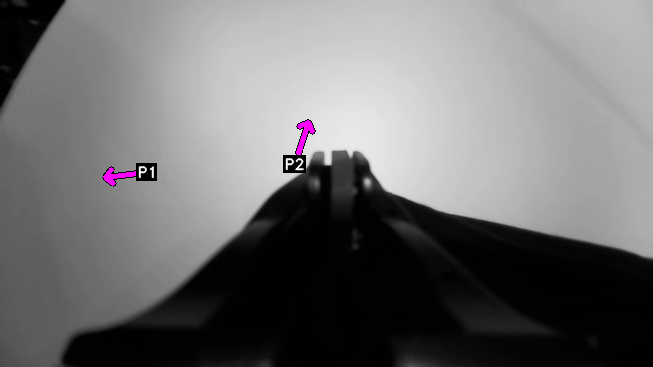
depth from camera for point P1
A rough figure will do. 7 inches, roughly.
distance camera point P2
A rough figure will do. Looks like 8 inches.
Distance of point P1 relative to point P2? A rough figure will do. roughly 6 inches
